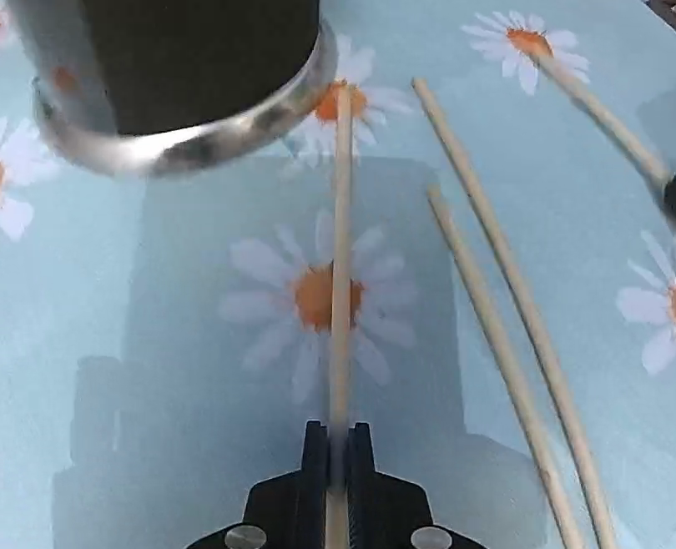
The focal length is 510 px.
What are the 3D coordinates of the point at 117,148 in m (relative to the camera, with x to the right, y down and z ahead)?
(-0.071, -0.042, 0.153)

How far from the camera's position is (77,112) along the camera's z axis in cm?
14.4

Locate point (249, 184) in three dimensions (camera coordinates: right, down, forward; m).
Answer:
(-0.028, -0.028, 0.159)

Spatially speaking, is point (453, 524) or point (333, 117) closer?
point (453, 524)

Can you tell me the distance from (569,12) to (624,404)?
0.657 ft

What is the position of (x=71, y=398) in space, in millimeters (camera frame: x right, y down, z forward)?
(-74, 33, 126)

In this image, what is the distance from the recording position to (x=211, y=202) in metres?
0.156

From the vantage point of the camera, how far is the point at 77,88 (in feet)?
0.437

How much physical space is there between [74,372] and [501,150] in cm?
15.7

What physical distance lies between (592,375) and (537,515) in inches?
1.82

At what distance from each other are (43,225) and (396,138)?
12.2cm

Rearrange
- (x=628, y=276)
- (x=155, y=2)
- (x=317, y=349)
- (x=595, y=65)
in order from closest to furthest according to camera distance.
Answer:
1. (x=155, y=2)
2. (x=317, y=349)
3. (x=628, y=276)
4. (x=595, y=65)

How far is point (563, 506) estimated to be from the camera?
123 mm

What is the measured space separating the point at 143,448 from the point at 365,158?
0.112 metres

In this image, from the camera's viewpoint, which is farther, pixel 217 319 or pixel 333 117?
pixel 333 117

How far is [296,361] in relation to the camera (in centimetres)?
13.7

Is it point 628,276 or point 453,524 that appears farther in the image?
point 628,276

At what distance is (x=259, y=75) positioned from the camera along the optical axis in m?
0.151

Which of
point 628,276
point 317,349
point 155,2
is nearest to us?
point 155,2

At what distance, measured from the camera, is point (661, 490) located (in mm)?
128

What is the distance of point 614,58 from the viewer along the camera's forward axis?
0.699 feet

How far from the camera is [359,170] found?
0.542 ft

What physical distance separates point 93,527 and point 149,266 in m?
0.076
